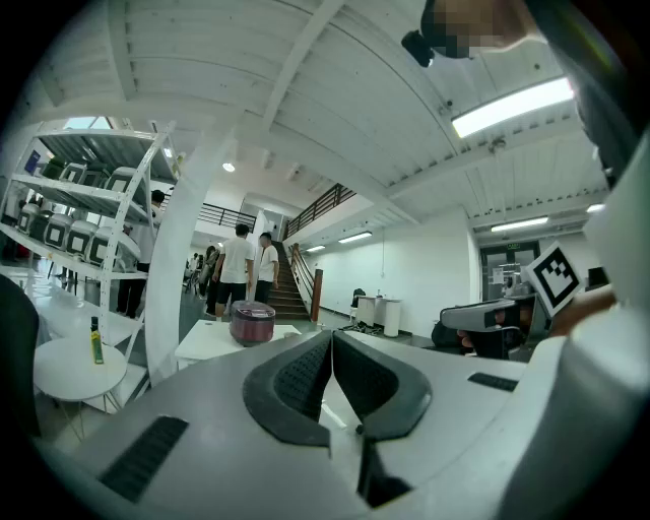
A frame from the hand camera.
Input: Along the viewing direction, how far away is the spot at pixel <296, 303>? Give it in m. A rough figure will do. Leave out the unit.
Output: 3.88
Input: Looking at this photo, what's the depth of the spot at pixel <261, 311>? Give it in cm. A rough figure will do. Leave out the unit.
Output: 79
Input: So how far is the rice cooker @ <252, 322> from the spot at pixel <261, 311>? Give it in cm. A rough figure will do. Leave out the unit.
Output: 9
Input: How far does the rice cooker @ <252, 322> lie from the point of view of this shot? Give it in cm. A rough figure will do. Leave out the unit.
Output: 71
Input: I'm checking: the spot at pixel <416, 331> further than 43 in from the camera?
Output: yes
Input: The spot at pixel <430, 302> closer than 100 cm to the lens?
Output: no
